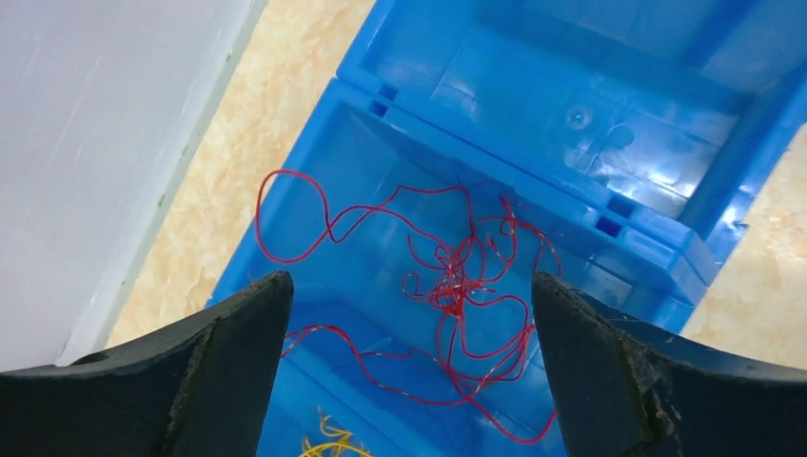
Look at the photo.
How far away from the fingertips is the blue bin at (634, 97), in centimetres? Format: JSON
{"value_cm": 24.7}
